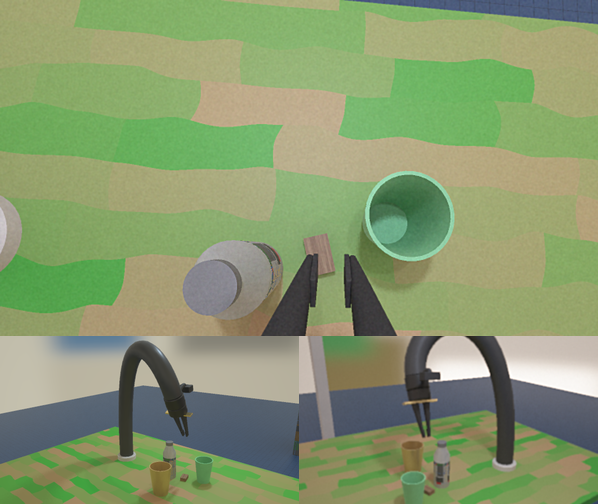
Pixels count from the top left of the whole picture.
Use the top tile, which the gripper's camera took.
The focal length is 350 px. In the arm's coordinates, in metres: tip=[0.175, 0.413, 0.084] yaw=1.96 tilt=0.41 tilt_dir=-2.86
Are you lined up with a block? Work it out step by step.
Block: at (323, 251)
Spot straight below the gripper: (322, 255)
Offset right in the image: about 0.002 m
Offset up in the image: about 0.004 m
Image right, in the arm's axes = (cos(yaw), sin(yaw)) = (cos(1.96), sin(1.96)) = (-0.379, 0.925)
Image up, in the arm's axes = (-sin(yaw), cos(yaw)) = (-0.925, -0.379)
Move = offset right * image right + offset up * image up = 0.002 * (-0.379, 0.925) + 0.004 * (-0.925, -0.379) = (-0.004, 0.000) m
New position = tip + move = (0.175, 0.413) + (-0.004, 0.000) = (0.171, 0.413) m
Distance to move = sqrt((-0.004)^2 + 0.000^2) = 0.004 m
Lined up (within 0.02 m)? 0.004 < 0.02, so yes
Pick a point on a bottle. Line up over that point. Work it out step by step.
Bottle: at (227, 281)
Spot straight below the gripper: (322, 255)
Offset right in the image: about -0.057 m
Offset up in the image: about -0.011 m
Image right, in the arm's axes = (cos(yaw), sin(yaw)) = (cos(1.96), sin(1.96)) = (-0.379, 0.925)
Image up, in the arm's axes = (-sin(yaw), cos(yaw)) = (-0.925, -0.379)
Move = offset right * image right + offset up * image up = -0.057 * (-0.379, 0.925) + (-0.011) * (-0.925, -0.379) = (0.032, -0.049) m
New position = tip + move = (0.175, 0.413) + (0.032, -0.049) = (0.207, 0.364) m
Distance to move = sqrt(0.032^2 + (-0.049)^2) = 0.059 m
Lined up already (within 0.02 m)? 0.059 >= 0.02, so no
